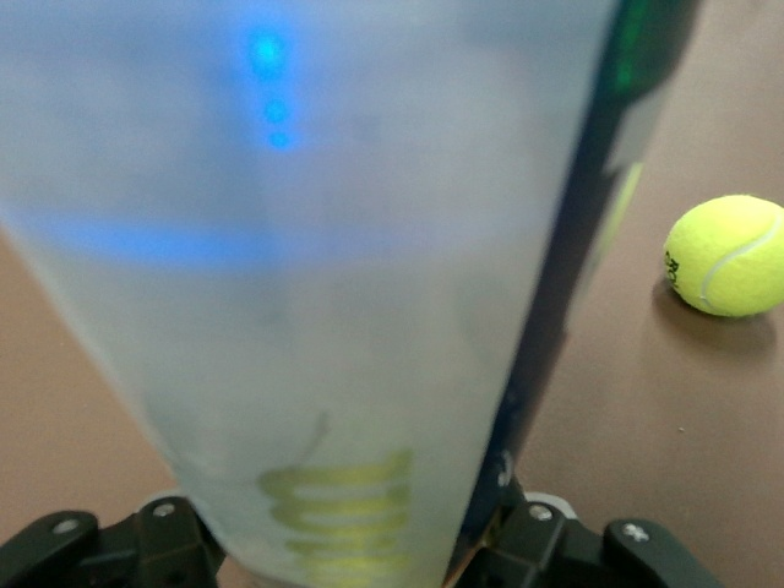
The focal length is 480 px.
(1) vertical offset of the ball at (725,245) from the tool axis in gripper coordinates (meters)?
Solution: up 0.08 m
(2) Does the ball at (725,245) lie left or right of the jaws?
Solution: right
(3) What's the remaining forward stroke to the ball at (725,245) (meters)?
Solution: ~0.09 m
